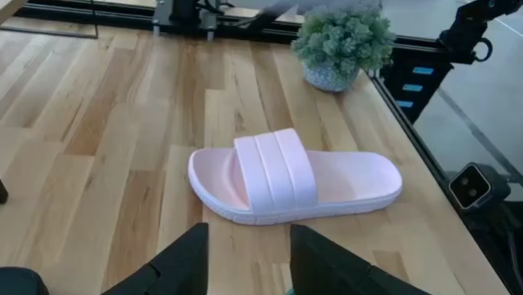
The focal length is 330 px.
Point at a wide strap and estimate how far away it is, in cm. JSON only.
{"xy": [277, 170], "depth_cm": 33.5}
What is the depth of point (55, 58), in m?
0.54
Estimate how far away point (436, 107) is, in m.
2.33
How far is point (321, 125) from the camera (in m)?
0.49
